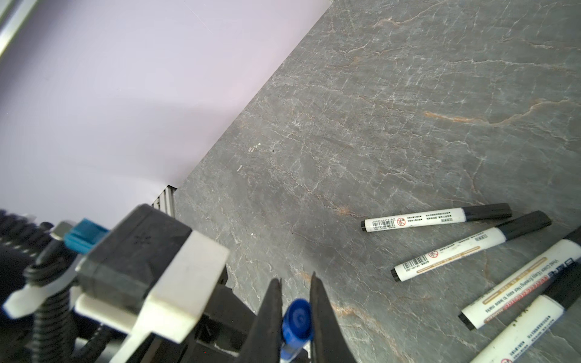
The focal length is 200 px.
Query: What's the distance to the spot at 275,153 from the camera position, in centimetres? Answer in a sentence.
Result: The distance between the lens and the spot at 275,153 is 41.8 cm.
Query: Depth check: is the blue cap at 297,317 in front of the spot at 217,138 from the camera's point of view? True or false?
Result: True
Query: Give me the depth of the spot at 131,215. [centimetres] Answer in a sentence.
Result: The depth of the spot at 131,215 is 8.4 cm.
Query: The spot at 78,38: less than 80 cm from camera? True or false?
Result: True
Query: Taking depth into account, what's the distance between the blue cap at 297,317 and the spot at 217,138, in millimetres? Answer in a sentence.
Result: In the real scene, the blue cap at 297,317 and the spot at 217,138 are separated by 601 mm, point to point.
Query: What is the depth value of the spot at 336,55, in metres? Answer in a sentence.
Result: Looking through the camera, the spot at 336,55 is about 0.436 m away.
